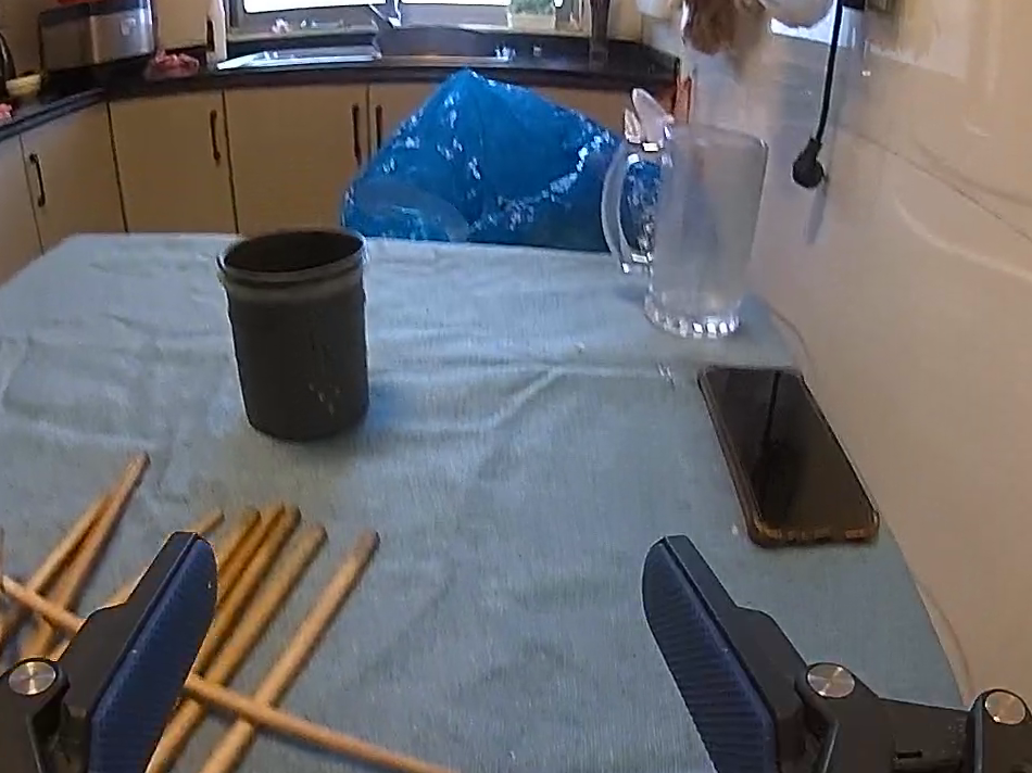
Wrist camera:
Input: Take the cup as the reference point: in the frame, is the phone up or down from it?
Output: down
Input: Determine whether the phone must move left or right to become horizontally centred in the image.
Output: left
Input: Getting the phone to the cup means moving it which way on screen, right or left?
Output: left
